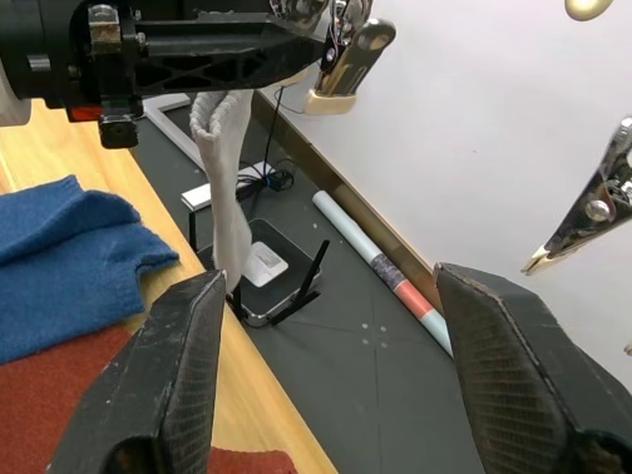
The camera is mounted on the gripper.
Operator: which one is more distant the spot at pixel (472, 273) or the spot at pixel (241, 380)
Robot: That's the spot at pixel (241, 380).
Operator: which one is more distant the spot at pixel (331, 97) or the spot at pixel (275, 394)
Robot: That's the spot at pixel (275, 394).
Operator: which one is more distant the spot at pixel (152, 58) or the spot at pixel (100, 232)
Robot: That's the spot at pixel (100, 232).
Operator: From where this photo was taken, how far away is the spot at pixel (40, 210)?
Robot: Roughly 352 millimeters.
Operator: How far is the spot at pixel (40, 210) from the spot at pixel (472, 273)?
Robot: Just about 348 millimeters.
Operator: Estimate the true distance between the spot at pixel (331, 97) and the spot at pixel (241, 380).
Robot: That's roughly 195 millimeters.
